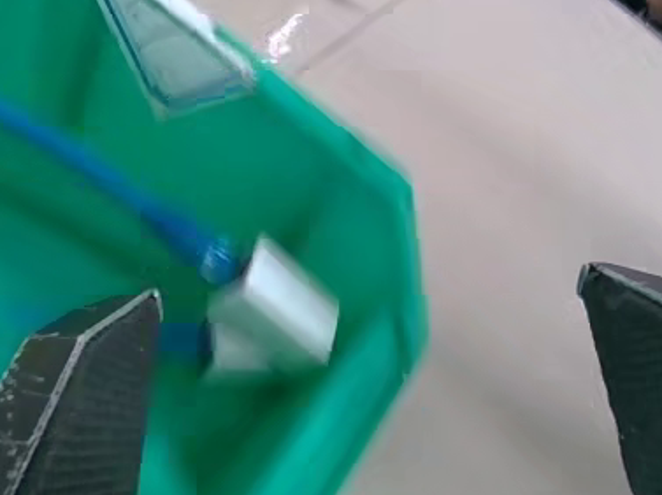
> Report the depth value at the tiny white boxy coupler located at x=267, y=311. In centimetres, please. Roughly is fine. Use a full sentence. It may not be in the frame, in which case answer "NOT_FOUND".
The tiny white boxy coupler located at x=267, y=311 is at a depth of 20 cm.
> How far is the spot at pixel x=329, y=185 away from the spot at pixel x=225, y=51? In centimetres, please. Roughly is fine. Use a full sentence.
The Euclidean distance from the spot at pixel x=329, y=185 to the spot at pixel x=225, y=51 measures 5 cm.
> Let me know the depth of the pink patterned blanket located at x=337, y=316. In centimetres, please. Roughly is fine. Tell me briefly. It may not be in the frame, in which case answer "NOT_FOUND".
NOT_FOUND
